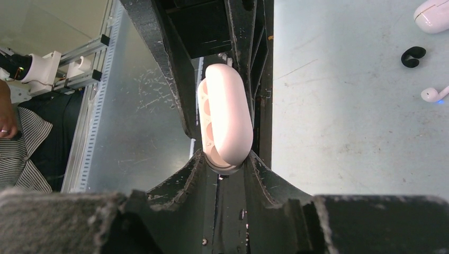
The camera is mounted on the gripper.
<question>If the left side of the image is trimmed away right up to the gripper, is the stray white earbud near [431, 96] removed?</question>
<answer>No.</answer>
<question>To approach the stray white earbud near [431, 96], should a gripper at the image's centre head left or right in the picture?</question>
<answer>Right.</answer>
